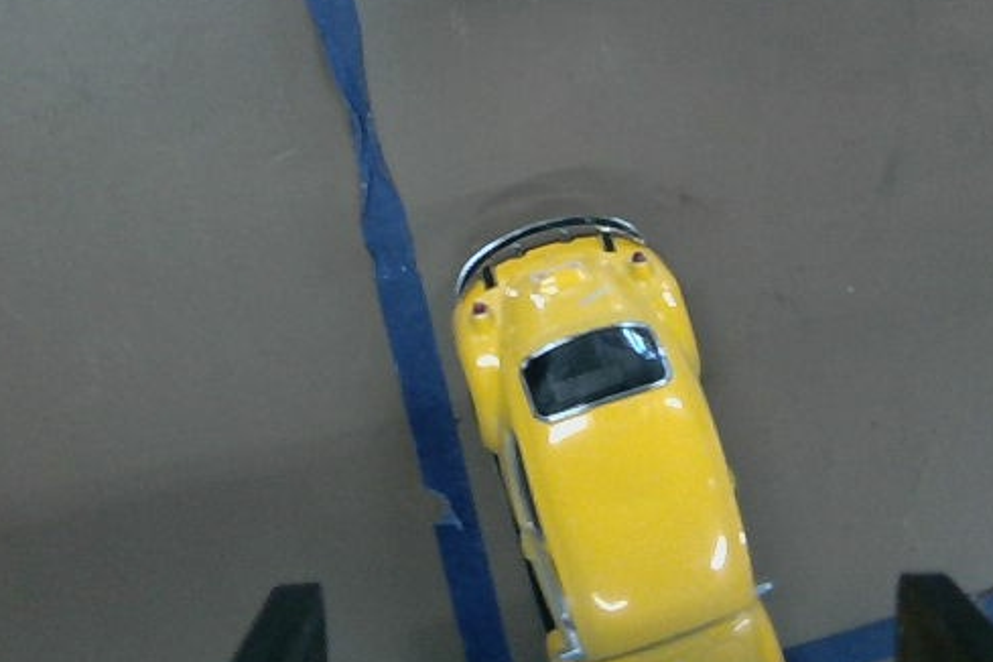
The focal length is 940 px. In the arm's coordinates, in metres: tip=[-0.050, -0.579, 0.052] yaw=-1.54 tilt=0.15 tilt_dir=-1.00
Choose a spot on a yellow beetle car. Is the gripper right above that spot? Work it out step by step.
Yellow beetle car: at (573, 332)
Spot straight below the gripper: (584, 565)
Offset right in the image ≈ 0.000 m
Offset up in the image ≈ 0.044 m
Image right, in the arm's axes = (cos(yaw), sin(yaw)) = (cos(-1.54), sin(-1.54)) = (0.031, -1.000)
Image up, in the arm's axes = (-sin(yaw), cos(yaw)) = (1.000, 0.031)
Move = offset right × image right + offset up × image up = 0.000 × (0.031, -1.000) + 0.044 × (1.000, 0.031) = (0.044, 0.001) m
Goal = tip + move = (-0.050, -0.579) + (0.044, 0.001) = (-0.006, -0.578) m
Distance to move = √(0.044² + 0.001²) = 0.044 m
Lined up (within 0.02 m)? 0.044 ≥ 0.02, so no
